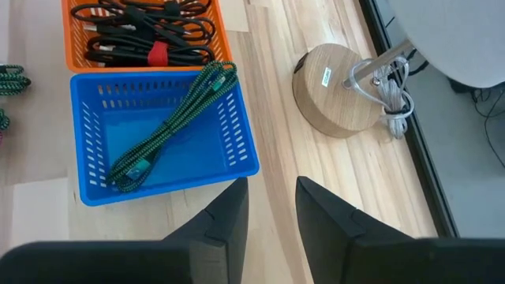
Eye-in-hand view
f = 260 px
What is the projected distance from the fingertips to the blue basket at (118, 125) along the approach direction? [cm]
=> 16.4
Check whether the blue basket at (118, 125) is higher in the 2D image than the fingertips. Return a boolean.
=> True
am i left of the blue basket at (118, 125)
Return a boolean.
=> False
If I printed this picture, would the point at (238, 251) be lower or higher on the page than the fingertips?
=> Lower
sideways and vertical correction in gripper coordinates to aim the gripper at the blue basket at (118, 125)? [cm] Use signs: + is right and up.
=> (-15.0, -2.0)
